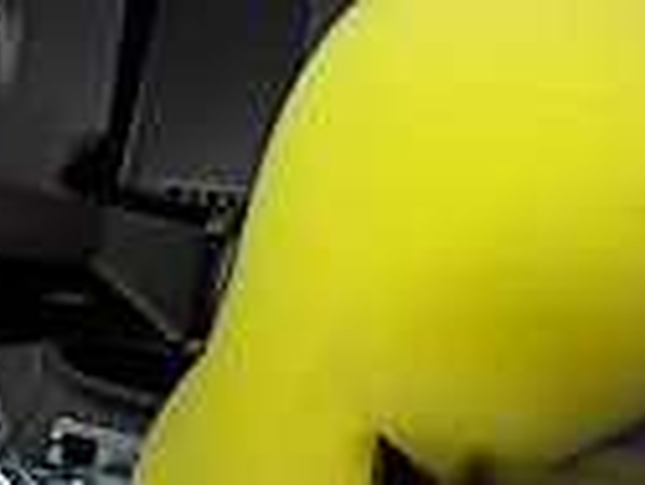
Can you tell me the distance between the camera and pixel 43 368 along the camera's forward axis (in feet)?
1.478

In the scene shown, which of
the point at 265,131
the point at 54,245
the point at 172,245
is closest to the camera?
the point at 54,245

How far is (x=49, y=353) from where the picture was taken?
1.366ft

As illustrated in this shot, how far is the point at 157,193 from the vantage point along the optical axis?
1.491 feet

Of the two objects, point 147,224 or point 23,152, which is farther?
point 23,152

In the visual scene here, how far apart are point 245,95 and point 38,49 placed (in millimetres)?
222

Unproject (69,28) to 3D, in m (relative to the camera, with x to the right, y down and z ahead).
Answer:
(-0.252, -0.214, 0.458)

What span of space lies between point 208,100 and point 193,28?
85 mm

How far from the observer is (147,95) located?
0.471 meters

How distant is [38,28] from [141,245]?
0.362 meters

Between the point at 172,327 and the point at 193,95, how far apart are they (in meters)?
0.268

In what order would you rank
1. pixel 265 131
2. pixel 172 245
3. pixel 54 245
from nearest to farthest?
pixel 54 245
pixel 172 245
pixel 265 131

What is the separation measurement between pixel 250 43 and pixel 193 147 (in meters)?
0.115

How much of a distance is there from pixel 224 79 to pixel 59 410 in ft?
1.183

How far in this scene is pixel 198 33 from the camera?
464 mm

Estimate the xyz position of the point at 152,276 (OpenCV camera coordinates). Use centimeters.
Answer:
(-9.7, 1.9, 26.0)

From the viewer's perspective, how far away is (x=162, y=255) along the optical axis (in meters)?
0.263

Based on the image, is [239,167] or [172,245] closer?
[172,245]

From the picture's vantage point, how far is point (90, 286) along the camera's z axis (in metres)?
0.262

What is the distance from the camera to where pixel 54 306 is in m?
0.246

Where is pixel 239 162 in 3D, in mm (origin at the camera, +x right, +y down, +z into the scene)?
(-78, -76, 430)

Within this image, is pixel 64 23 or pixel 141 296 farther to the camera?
pixel 64 23

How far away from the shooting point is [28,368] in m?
0.454
